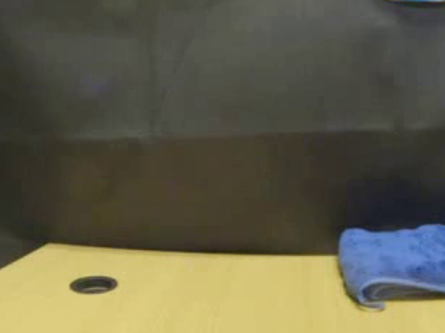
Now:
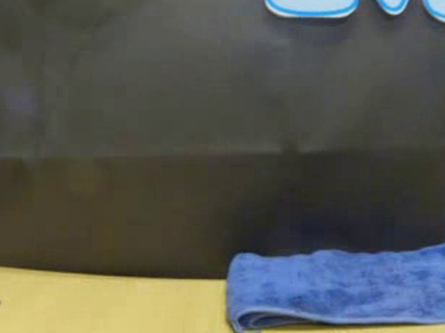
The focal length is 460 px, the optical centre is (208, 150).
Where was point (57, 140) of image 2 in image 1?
[167, 120]
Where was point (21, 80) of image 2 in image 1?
[129, 62]
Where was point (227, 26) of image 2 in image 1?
[335, 9]
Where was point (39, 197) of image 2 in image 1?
[149, 177]
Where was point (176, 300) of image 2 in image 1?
[294, 275]
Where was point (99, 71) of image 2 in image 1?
[209, 53]
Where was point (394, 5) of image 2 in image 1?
out of view
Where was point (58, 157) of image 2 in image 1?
[169, 138]
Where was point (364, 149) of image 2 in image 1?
out of view
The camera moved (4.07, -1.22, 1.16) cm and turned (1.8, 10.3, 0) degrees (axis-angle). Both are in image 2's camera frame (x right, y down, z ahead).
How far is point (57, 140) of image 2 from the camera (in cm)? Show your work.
In image 1: (167, 120)
Lens distortion: too large to triangulate
Depth by eye: about 66.5 cm
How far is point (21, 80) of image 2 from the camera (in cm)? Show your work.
In image 1: (129, 62)
Lens distortion: too large to triangulate
Depth by eye: about 64.7 cm
